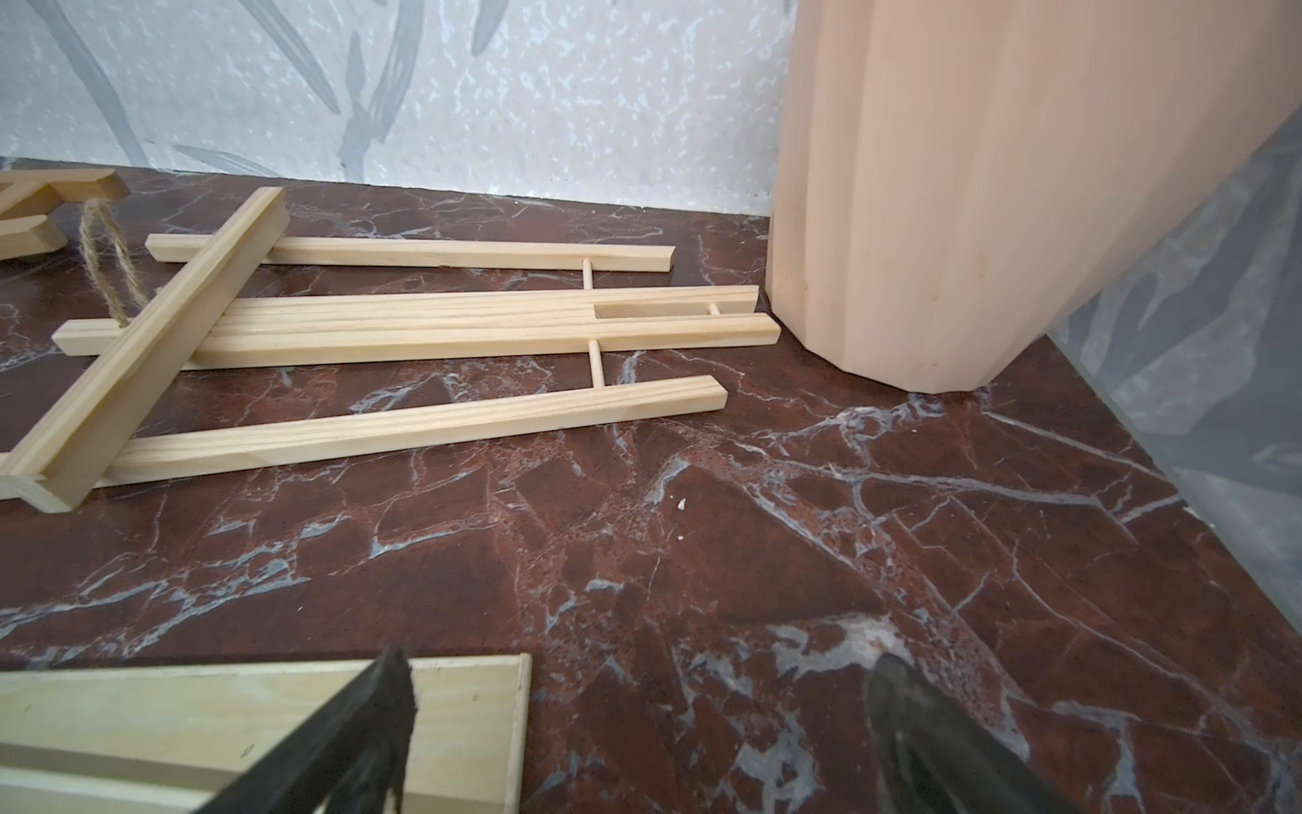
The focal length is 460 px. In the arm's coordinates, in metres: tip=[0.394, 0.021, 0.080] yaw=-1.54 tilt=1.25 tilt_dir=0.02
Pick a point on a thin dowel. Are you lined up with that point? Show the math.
Thin dowel: at (594, 346)
Going straight down, the gripper lands at: (630, 751)
Offset right in the image ≈ -0.025 m
Offset up in the image ≈ 0.177 m
Image right, in the arm's axes = (cos(yaw), sin(yaw)) = (cos(-1.54), sin(-1.54)) = (0.031, -1.000)
Image up, in the arm's axes = (-sin(yaw), cos(yaw)) = (1.000, 0.031)
Move = offset right × image right + offset up × image up = -0.025 × (0.031, -1.000) + 0.177 × (1.000, 0.031) = (0.176, 0.030) m
Goal = tip + move = (0.394, 0.021) + (0.176, 0.030) = (0.570, 0.051) m
Length of the move = √(0.176² + 0.030²) = 0.179 m
Lined up (within 0.02 m)? 0.179 ≥ 0.02, so no
